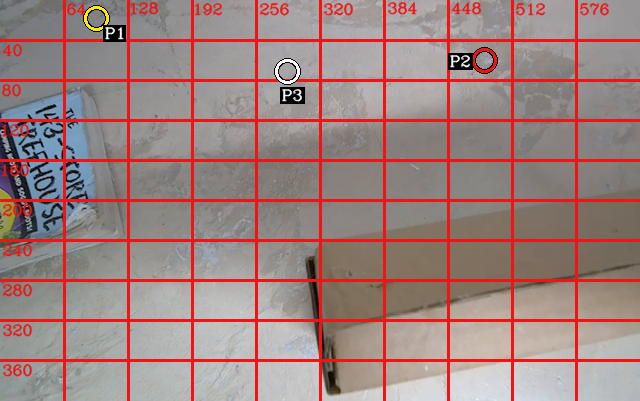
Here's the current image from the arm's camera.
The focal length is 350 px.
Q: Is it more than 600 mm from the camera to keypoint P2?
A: no
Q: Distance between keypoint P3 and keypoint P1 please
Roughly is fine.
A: Roughly 196 mm in a straight line.
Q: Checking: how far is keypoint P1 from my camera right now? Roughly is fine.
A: Close to 369 mm.
